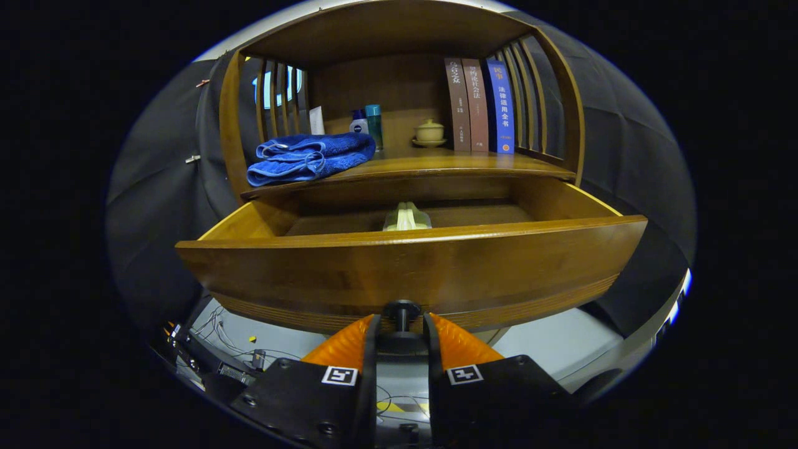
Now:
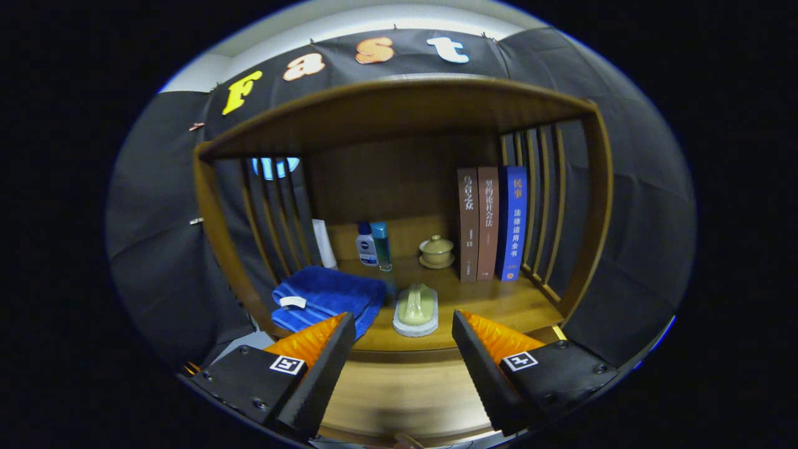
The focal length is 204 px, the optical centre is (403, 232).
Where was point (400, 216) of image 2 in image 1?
[394, 110]
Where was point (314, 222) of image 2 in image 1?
[311, 111]
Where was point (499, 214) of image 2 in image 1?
[485, 89]
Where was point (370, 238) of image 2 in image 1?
[363, 121]
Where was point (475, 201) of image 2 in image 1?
[462, 78]
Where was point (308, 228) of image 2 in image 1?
[305, 117]
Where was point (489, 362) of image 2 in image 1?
on the gripper
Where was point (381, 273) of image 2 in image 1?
hidden
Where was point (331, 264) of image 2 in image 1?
hidden
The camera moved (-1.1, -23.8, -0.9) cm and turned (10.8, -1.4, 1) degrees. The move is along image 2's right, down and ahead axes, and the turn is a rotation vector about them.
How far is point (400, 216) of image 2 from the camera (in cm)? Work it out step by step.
Match in image 1: (394, 110)
Lens distortion: too large to triangulate
Depth by eye ≈ 53.3 cm
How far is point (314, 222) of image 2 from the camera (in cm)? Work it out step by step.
Match in image 1: (311, 111)
Lens distortion: too large to triangulate
Depth by eye ≈ 47.5 cm
